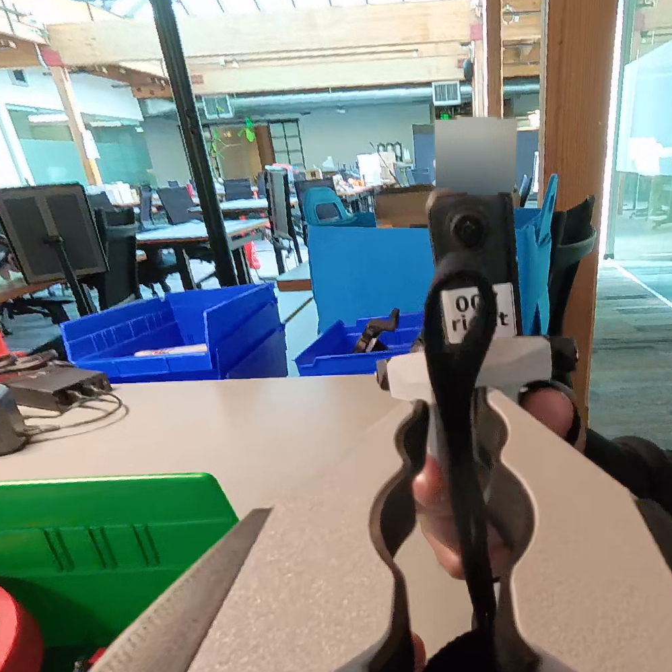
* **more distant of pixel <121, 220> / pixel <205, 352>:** Pixel <121, 220>.
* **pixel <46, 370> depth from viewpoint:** 30.6 inches.
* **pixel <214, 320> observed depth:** 32.7 inches.
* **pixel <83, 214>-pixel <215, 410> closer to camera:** Pixel <215, 410>.
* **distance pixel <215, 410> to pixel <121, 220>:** 90.1 inches.
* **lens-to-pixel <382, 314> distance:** 37.7 inches.
